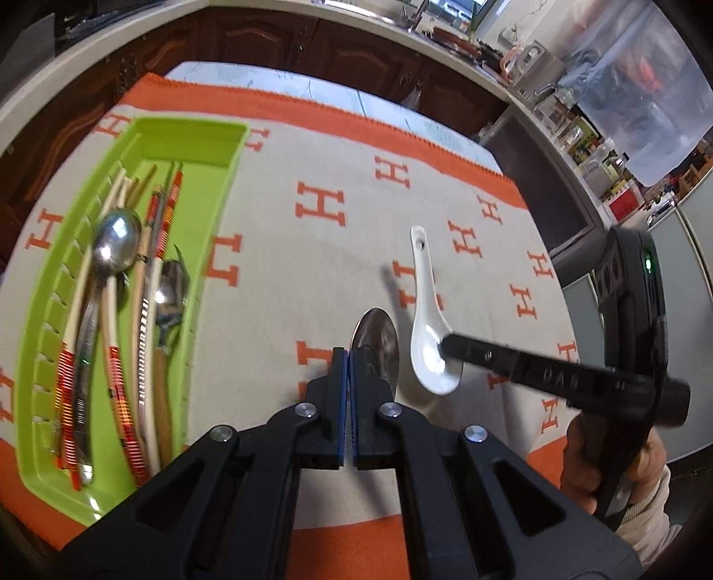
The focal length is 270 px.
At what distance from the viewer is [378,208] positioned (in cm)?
26.9

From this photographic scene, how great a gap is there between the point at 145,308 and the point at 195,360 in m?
0.046

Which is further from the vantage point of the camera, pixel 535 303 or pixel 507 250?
pixel 507 250

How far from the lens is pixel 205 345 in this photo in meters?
0.154

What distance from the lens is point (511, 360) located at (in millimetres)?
128

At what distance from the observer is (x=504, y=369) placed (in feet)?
0.433

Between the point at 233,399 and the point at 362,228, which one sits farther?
the point at 362,228

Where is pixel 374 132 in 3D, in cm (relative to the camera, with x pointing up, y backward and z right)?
(20.5, -34.1, 3.4)

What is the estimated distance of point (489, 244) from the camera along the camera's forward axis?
323 millimetres

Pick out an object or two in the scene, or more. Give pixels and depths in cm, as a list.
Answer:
- metal spoon (377,339): 13.6 cm
- cream woven blanket (285,250): 20.8 cm
- lime-green plastic tray (196,147): 20.0 cm
- polished steel spoon (117,243): 13.9 cm

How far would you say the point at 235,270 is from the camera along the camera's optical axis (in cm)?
18.5

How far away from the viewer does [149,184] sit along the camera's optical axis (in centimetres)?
18.3

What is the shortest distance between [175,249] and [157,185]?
7.3cm

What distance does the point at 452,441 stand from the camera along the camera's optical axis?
0.066m

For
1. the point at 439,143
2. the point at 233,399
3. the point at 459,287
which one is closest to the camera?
the point at 233,399

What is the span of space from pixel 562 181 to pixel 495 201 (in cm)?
45.9

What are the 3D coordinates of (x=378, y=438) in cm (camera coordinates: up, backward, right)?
(-4.6, -7.0, 0.8)

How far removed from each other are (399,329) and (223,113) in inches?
12.08
